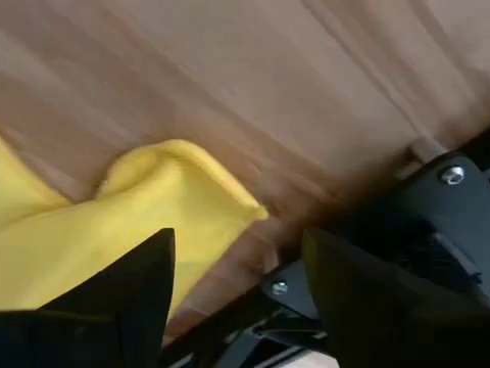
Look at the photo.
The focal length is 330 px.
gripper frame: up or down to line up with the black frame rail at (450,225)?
down
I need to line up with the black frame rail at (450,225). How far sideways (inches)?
right: 4.3
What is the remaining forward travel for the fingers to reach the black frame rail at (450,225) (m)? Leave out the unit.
0.053
